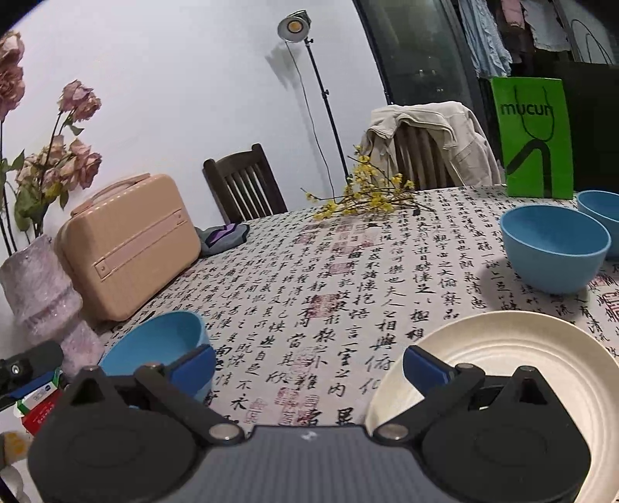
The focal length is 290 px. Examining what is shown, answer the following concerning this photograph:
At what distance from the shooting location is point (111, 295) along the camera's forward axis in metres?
0.459

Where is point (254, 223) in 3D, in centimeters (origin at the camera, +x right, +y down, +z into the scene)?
(-16.8, -16.9, 84.4)

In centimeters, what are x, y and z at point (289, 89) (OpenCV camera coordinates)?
(-13.8, -128.9, 164.3)

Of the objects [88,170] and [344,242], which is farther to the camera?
[344,242]

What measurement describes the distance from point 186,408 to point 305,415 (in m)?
0.196

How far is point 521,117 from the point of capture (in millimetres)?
409

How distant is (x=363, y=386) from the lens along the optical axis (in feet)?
0.808

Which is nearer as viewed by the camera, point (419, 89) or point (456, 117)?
point (456, 117)

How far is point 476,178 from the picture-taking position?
106.1 cm

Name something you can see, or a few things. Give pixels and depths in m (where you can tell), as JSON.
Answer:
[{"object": "vase", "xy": [42, 298]}, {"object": "ridged cream plate", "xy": [514, 360], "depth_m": 0.194}]

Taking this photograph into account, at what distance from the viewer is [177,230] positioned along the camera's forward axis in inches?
24.30

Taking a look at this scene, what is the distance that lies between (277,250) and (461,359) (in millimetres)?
449

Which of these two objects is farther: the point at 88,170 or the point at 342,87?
the point at 342,87

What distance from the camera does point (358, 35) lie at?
1.408 metres

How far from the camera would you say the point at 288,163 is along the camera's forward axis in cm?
155.6

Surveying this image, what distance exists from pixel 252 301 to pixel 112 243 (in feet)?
1.036

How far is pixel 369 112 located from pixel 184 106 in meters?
1.284

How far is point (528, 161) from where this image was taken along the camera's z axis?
1.490 ft
